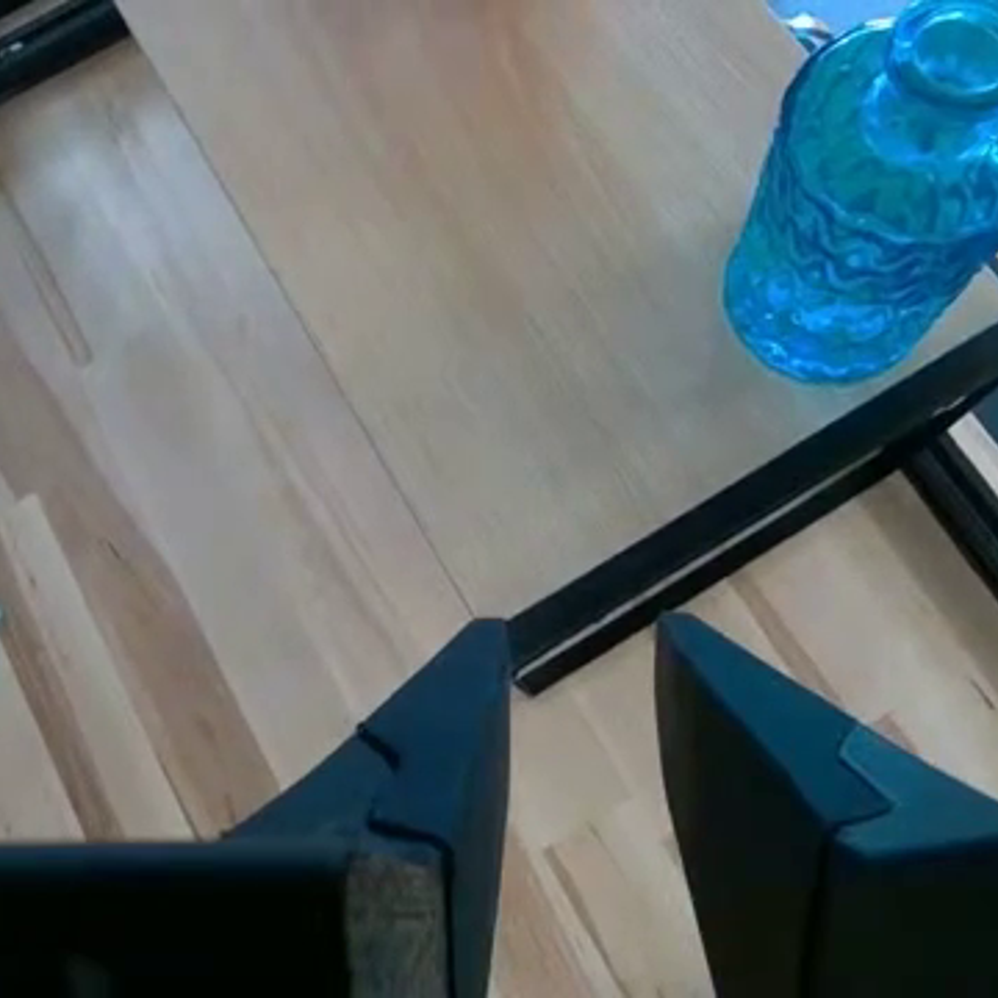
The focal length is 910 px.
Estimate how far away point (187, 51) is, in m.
0.33
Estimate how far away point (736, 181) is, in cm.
30.0
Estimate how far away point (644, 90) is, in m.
0.31
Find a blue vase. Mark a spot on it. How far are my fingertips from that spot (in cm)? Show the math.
Where the fingertips would meet: at (583, 655), depth ≈ 10.9 cm
Blue vase: at (913, 151), depth ≈ 19.1 cm
Forward = object depth - fingertip depth = 19.1 - 10.9 = 8.2 cm
Right of the fingertips ≈ 7.8 cm
Down from the fingertips ≈ -9.3 cm
Distance = √(forward² + right² + down²) = √(8.2² + 7.8² + (-9.3)²) = 14.6 cm
